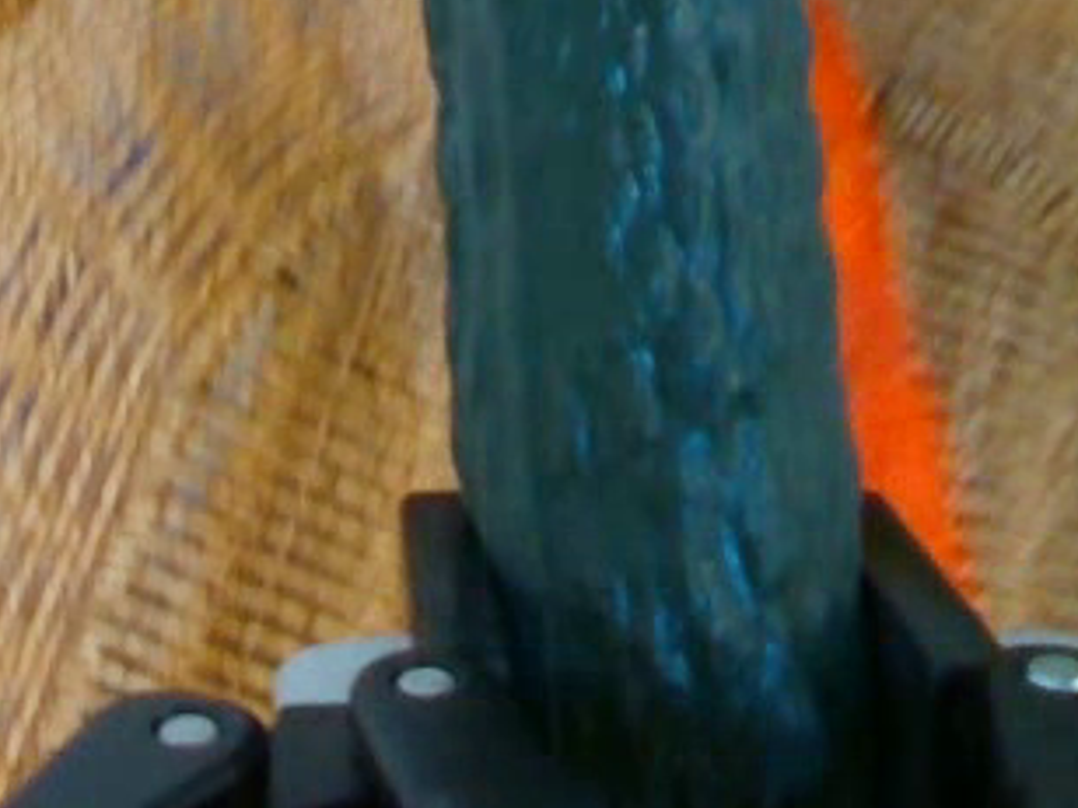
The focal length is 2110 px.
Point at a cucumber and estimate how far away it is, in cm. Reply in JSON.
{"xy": [614, 113], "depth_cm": 15.0}
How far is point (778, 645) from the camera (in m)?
0.15
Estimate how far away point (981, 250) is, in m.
0.34
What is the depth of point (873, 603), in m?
0.16
